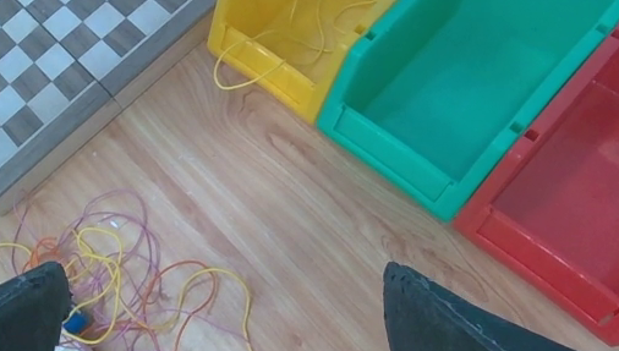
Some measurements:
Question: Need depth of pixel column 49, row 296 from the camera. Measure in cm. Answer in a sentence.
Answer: The camera sees pixel column 49, row 296 at a depth of 13 centimeters.

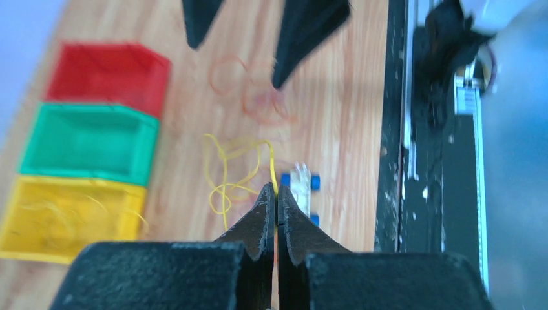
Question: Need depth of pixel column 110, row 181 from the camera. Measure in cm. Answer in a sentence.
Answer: The camera sees pixel column 110, row 181 at a depth of 42 centimeters.

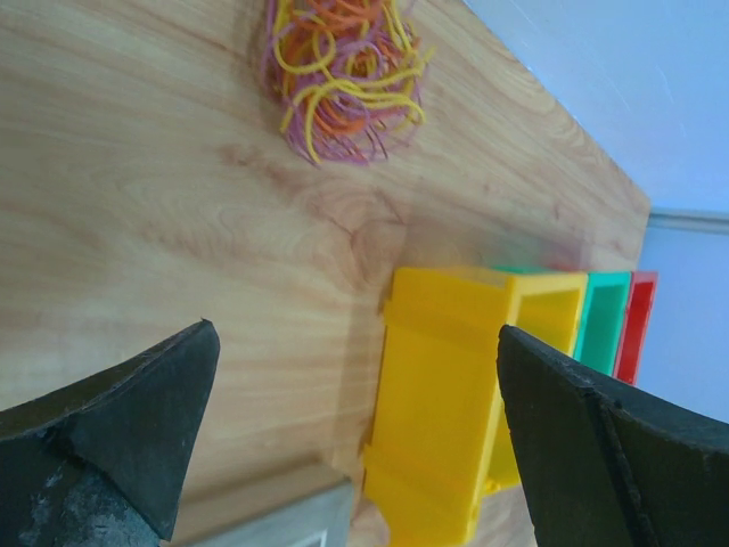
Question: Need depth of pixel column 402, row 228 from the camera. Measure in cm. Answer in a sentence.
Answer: The camera sees pixel column 402, row 228 at a depth of 29 centimeters.

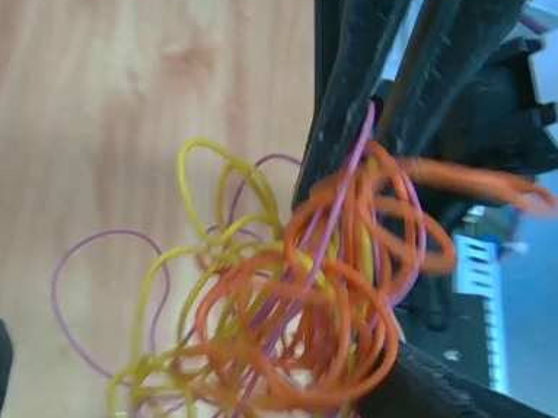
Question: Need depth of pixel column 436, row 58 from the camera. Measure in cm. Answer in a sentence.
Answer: The camera sees pixel column 436, row 58 at a depth of 14 centimeters.

